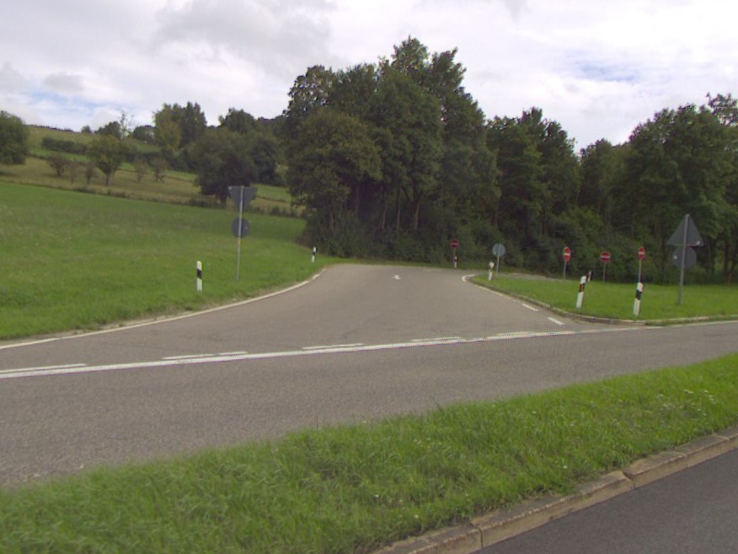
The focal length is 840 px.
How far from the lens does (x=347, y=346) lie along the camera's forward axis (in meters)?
14.6

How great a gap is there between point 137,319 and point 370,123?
50620mm

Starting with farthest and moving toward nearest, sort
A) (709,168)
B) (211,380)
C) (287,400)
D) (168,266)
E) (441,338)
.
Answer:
1. (709,168)
2. (168,266)
3. (441,338)
4. (211,380)
5. (287,400)

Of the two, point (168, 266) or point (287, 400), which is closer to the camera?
point (287, 400)

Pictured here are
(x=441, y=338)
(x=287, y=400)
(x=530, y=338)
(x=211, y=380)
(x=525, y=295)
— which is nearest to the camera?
(x=287, y=400)

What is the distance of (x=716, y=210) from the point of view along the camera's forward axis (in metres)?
71.4

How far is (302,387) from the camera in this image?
9911 mm

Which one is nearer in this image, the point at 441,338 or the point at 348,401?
the point at 348,401

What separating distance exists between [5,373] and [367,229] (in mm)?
62415

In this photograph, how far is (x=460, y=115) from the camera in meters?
73.8

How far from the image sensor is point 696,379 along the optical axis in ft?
33.2

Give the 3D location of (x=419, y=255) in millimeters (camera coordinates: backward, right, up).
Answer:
(-75415, 4194, 1861)

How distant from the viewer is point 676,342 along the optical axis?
18.4m

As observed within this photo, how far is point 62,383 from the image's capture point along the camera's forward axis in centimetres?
925

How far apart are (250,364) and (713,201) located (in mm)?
65876

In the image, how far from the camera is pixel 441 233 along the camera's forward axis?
77919 millimetres

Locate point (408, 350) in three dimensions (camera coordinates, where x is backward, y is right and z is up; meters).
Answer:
(-14.51, 0.61, -1.19)

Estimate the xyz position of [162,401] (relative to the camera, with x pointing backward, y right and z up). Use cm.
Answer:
(-849, -214, -126)

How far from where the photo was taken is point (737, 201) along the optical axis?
77.7m

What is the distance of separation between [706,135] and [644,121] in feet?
18.0

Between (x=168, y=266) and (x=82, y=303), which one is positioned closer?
(x=82, y=303)

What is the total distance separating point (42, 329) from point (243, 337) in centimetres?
366

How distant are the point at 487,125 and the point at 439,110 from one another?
671 cm
